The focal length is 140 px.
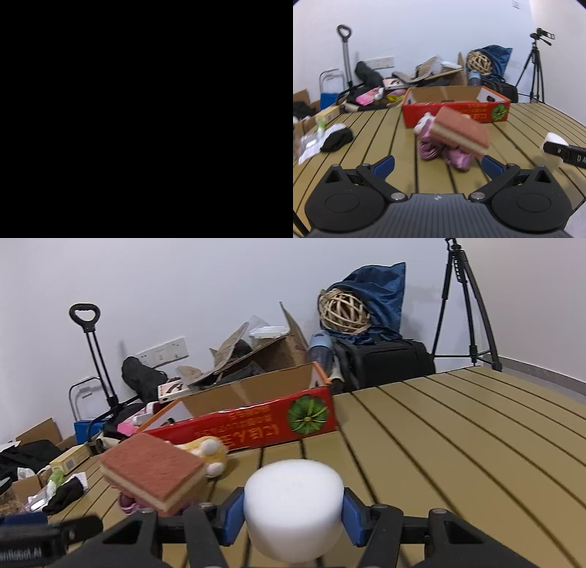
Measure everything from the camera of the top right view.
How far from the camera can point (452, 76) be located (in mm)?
713

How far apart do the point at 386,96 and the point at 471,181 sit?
23.20 inches

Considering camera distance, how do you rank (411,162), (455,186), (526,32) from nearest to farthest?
(455,186) → (411,162) → (526,32)

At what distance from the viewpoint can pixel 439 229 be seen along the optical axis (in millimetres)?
39

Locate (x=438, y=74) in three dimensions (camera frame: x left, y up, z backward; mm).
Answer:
(1, 245, -672)

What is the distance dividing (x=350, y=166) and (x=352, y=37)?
44.29 inches

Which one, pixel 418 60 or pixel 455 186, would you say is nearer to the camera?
pixel 455 186

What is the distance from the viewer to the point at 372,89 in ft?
2.62

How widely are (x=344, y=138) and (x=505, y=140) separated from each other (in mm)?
429

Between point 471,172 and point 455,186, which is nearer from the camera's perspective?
point 455,186

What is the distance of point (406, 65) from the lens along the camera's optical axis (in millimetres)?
1012

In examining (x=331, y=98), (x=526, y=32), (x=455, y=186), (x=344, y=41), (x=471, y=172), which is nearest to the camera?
(x=455, y=186)

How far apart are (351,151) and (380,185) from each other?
0.29m

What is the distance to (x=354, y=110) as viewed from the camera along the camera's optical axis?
0.61m

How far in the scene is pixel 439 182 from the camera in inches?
8.44

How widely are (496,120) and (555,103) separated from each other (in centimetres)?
195.1

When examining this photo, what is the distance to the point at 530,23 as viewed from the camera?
93.5 centimetres

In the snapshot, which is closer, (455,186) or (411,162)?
(455,186)

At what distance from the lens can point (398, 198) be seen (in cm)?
5.6

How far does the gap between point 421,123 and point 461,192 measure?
0.19 meters

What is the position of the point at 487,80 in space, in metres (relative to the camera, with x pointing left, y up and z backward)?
(-0.267, 0.231, -0.694)

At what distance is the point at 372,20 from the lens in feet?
2.59

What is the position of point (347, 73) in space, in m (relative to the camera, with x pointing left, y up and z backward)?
(0.621, 0.339, -0.741)
